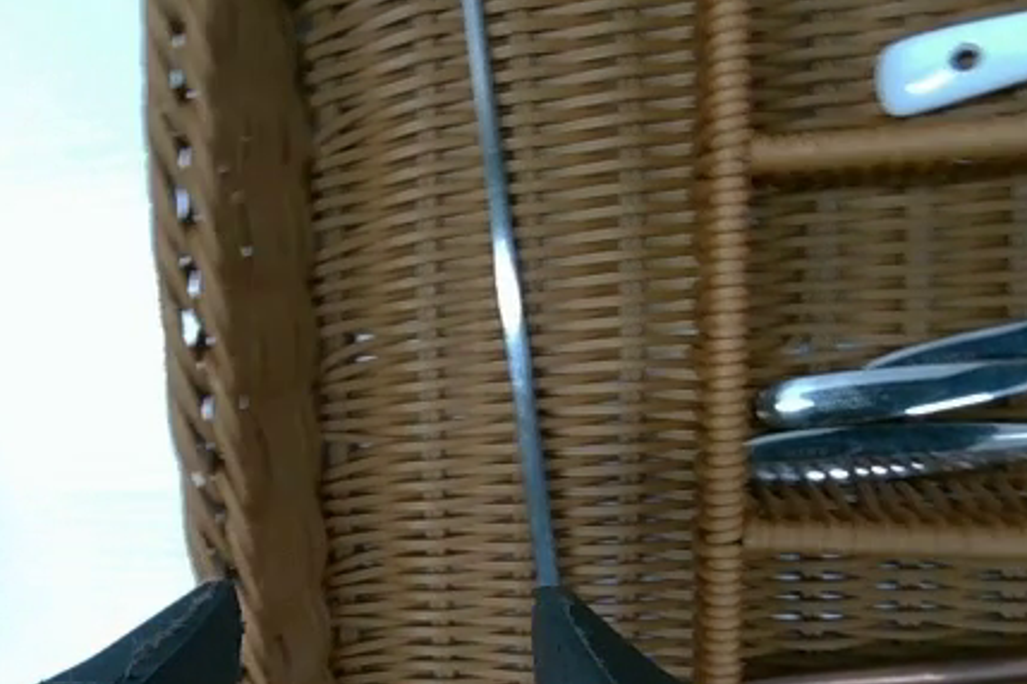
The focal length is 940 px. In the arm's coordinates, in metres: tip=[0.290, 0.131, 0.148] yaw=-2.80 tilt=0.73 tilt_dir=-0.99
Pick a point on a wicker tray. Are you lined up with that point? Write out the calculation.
Wicker tray: pixel (736, 228)
Going straight down, the gripper lands at: (492, 478)
Error right in the picture ≈ 0.058 m
Error up in the picture ≈ 0.064 m
Picture right, in the arm's axes = (cos(yaw), sin(yaw)) = (cos(-2.80), sin(-2.80)) = (-0.942, -0.335)
Picture up, in the arm's axes = (-sin(yaw), cos(yaw)) = (0.335, -0.942)
Move = error right × picture right + error up × picture up = 0.058 × (-0.942, -0.335) + 0.064 × (0.335, -0.942) = (-0.033, -0.080) m
Goal = tip + move = (0.290, 0.131) + (-0.033, -0.080) = (0.257, 0.051) m
Length of the move = √((-0.033)² + (-0.080)²) = 0.087 m
Lined up (within 0.02 m)? 0.087 ≥ 0.02, so no
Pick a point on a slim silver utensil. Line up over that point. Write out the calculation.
Slim silver utensil: pixel (506, 257)
Going straight down, the gripper lands at: (492, 478)
Error right in the picture ≈ 0.003 m
Error up in the picture ≈ 0.063 m
Picture right, in the arm's axes = (cos(yaw), sin(yaw)) = (cos(-2.80), sin(-2.80)) = (-0.942, -0.335)
Picture up, in the arm's axes = (-sin(yaw), cos(yaw)) = (0.335, -0.942)
Move = error right × picture right + error up × picture up = 0.003 × (-0.942, -0.335) + 0.063 × (0.335, -0.942) = (0.018, -0.060) m
Goal = tip + move = (0.290, 0.131) + (0.018, -0.060) = (0.308, 0.071) m
Length of the move = √(0.018² + (-0.060)²) = 0.063 m
Lined up already (within 0.02 m)? 0.063 ≥ 0.02, so no
